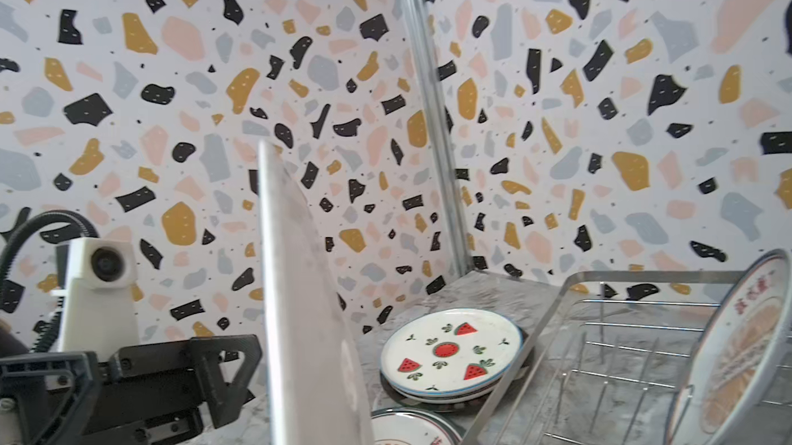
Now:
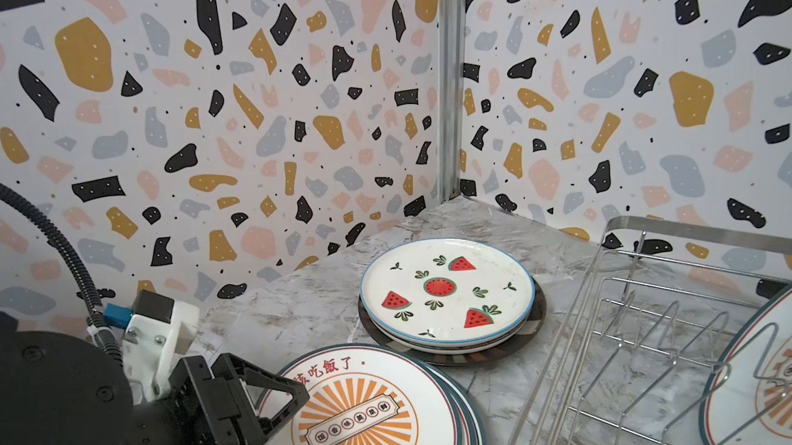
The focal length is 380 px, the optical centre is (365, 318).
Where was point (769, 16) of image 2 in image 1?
[667, 105]
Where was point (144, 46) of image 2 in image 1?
[216, 210]
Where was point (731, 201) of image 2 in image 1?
[693, 243]
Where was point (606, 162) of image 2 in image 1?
[583, 227]
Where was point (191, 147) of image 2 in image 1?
[249, 270]
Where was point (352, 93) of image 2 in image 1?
[367, 209]
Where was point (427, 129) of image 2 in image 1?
[435, 222]
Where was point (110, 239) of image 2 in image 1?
hidden
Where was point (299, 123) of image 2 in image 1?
[328, 239]
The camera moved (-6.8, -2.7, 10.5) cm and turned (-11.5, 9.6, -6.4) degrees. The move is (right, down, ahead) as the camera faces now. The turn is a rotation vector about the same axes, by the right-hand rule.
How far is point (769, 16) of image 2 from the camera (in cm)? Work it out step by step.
Match in image 1: (667, 105)
Lens distortion: small, but non-square pixels can throw off triangulation
Depth ≈ 37.4 cm
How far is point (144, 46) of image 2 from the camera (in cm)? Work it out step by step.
Match in image 1: (216, 210)
Lens distortion: small, but non-square pixels can throw off triangulation
Depth ≈ 45.6 cm
